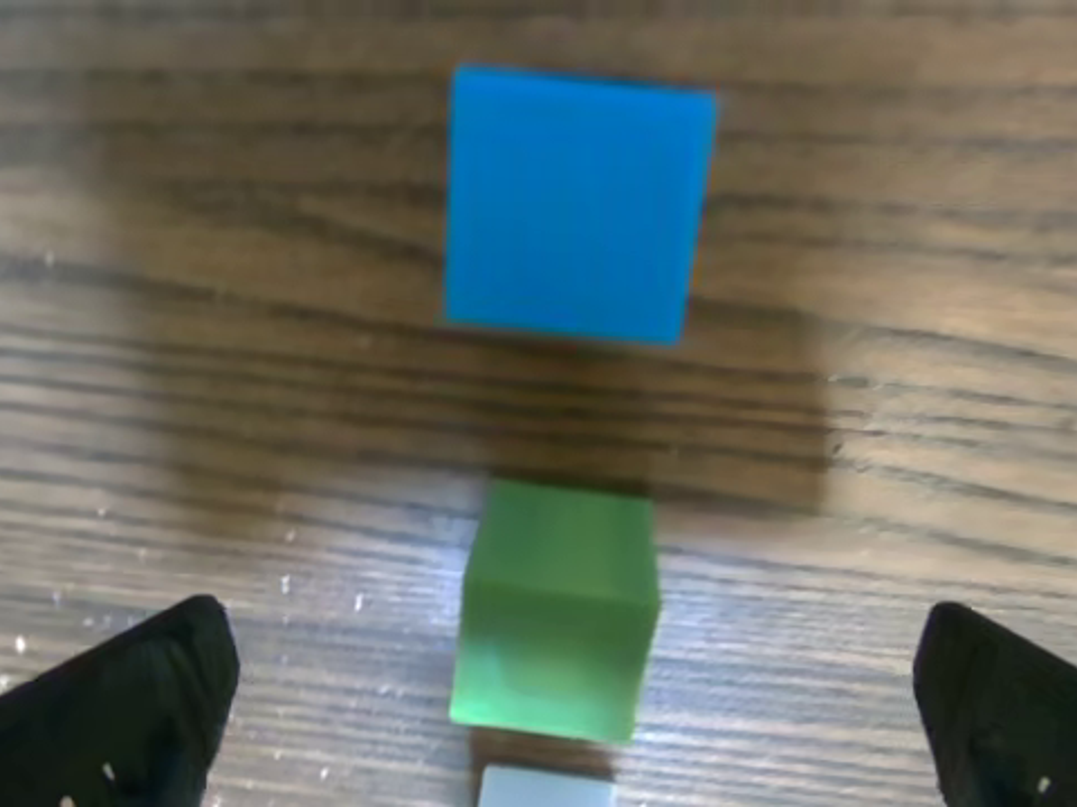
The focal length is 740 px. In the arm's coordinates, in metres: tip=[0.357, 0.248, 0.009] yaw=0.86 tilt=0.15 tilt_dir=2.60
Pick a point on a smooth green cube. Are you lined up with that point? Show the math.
Smooth green cube: at (559, 610)
Where the gripper would land: (575, 636)
Gap right in the image ~ -0.003 m
Gap up in the image ~ 0.004 m
Image right, in the arm's axes = (cos(yaw), sin(yaw)) = (cos(0.86), sin(0.86)) = (0.652, 0.758)
Image up, in the arm's axes = (-sin(yaw), cos(yaw)) = (-0.758, 0.652)
Move = gap right * image right + gap up * image up = -0.003 * (0.652, 0.758) + 0.004 * (-0.758, 0.652) = (-0.005, 0.000) m
Goal = tip + move = (0.357, 0.248) + (-0.005, 0.000) = (0.352, 0.248) m
Length of the move = sqrt((-0.005)**2 + 0.000**2) = 0.005 m
Lined up (within 0.02 m)? 0.005 < 0.02, so yes
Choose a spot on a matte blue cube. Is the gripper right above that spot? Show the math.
Matte blue cube: at (577, 205)
Where the gripper would land: (575, 636)
Gap right in the image ~ -0.001 m
Gap up in the image ~ 0.056 m
Image right, in the arm's axes = (cos(yaw), sin(yaw)) = (cos(0.86), sin(0.86)) = (0.652, 0.758)
Image up, in the arm's axes = (-sin(yaw), cos(yaw)) = (-0.758, 0.652)
Move = gap right * image right + gap up * image up = -0.001 * (0.652, 0.758) + 0.056 * (-0.758, 0.652) = (-0.043, 0.036) m
Goal = tip + move = (0.357, 0.248) + (-0.043, 0.036) = (0.314, 0.284) m
Length of the move = sqrt((-0.043)**2 + 0.036**2) = 0.056 m
Lined up (within 0.02 m)? 0.056 >= 0.02, so no
